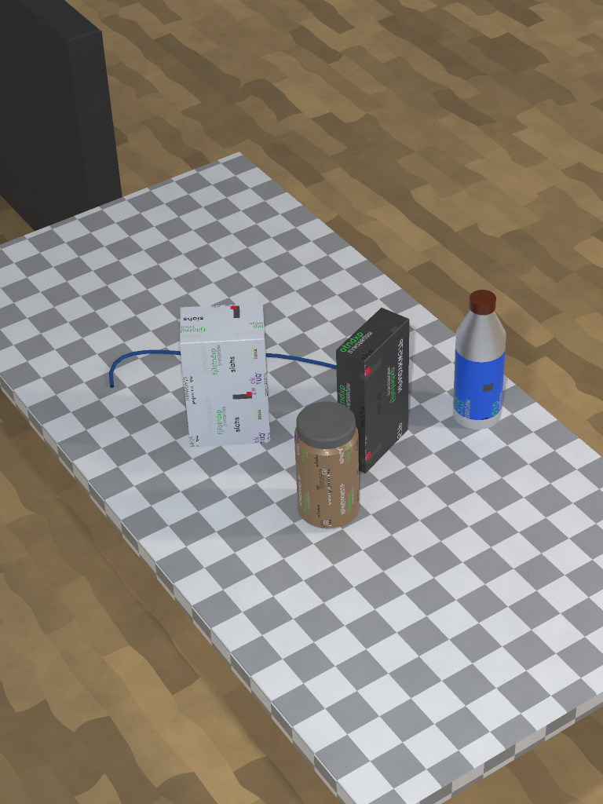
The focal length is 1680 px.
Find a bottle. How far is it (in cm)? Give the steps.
Location: (479, 364)
Endpoints: (454, 358), (504, 360)
Size in the image = √((504 - 454)² + (360 - 358)²) = 50 px
True size ≈ 5.7 cm
Distance from the camera = focal length × true size / size in the image = 1680 × 5.7 / 50 = 191.5 cm
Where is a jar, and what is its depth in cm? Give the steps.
Location: (327, 465)
Endpoints: (326, 401), (326, 528)
Size in the image = 528 - 401 = 127 px
True size ≈ 14.6 cm
Distance from the camera = focal length × true size / size in the image = 1680 × 14.6 / 127 = 193.1 cm
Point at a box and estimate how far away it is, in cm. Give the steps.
Location: (224, 374)
Endpoints: (220, 305), (228, 443)
Size in the image = √((228 - 220)² + (443 - 305)²) = 138 px
True size ≈ 16.9 cm
Distance from the camera = focal length × true size / size in the image = 1680 × 16.9 / 138 = 205.7 cm
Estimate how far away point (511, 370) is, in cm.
303.3
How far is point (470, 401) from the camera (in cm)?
196.2
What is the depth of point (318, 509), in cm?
185.0
